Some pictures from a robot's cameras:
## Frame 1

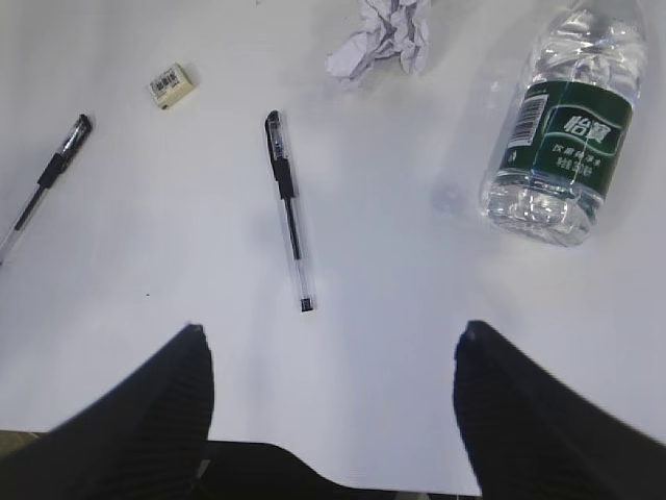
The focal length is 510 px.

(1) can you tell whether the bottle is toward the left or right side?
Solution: right
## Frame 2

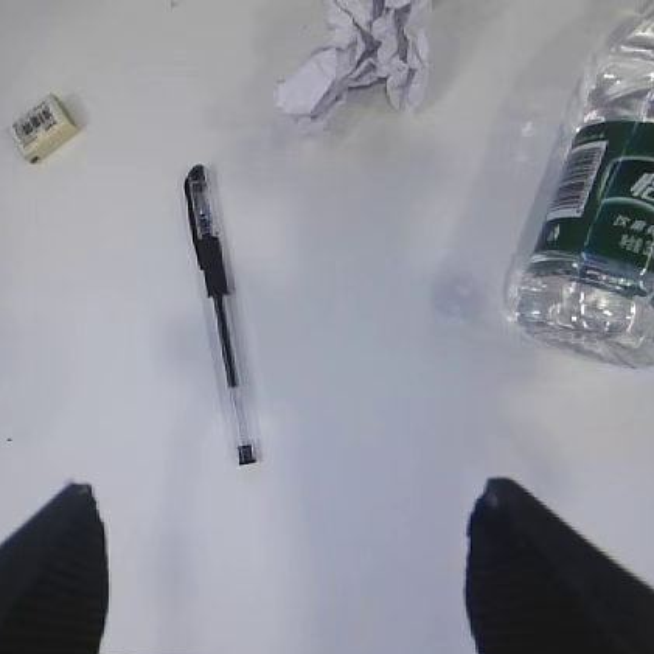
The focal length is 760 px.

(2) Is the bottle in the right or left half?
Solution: right
